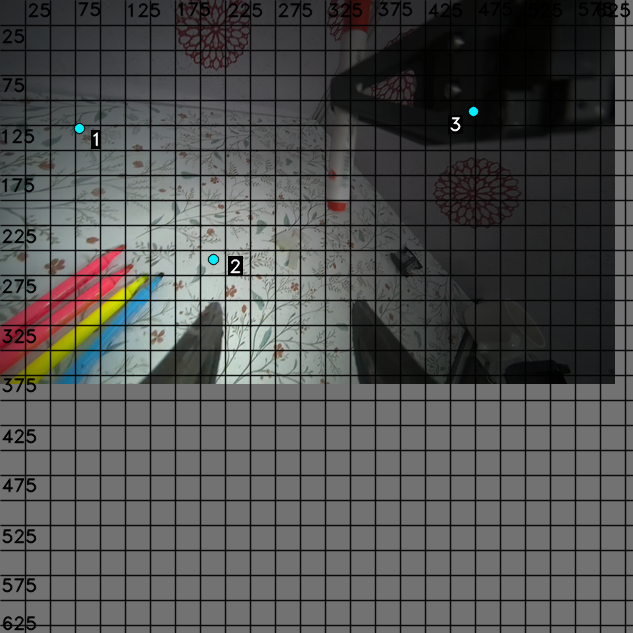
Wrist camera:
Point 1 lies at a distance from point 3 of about 0.520 meters.
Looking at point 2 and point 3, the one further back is point 2.
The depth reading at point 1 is 0.365 meters.
